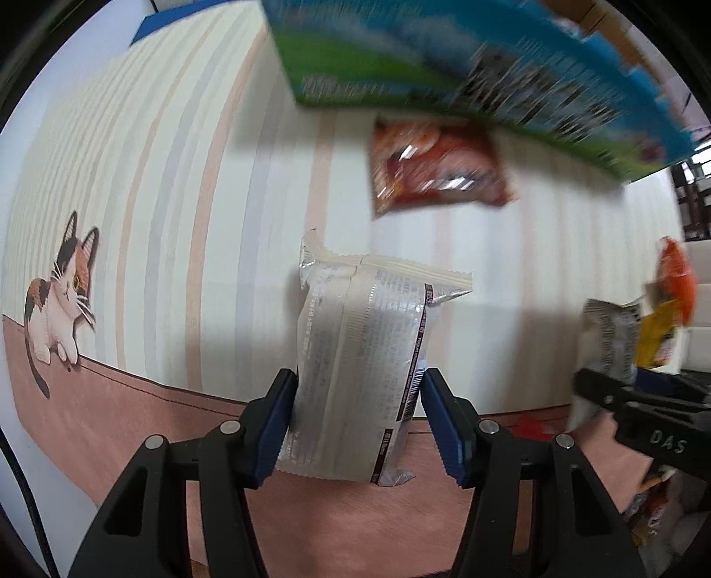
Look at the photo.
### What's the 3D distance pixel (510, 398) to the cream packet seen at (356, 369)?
143 millimetres.

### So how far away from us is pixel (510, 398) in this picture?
171 millimetres.

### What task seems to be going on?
The gripper seems to be picking up or putting down a wrapped packet, perhaps to move it to or from the box.

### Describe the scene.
A black gripper with two fingers is over a pale packet on a striped surface decorated with a cat. A small reddish-brown packet lies beyond it, next to a colourful open box. On the right there is another black device and a few more wrapped items.

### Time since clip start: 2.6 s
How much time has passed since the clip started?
2.6 seconds have passed since the clip started.

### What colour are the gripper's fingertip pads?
The fingertip pads are dark blue.

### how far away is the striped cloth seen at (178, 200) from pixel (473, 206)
214 millimetres.

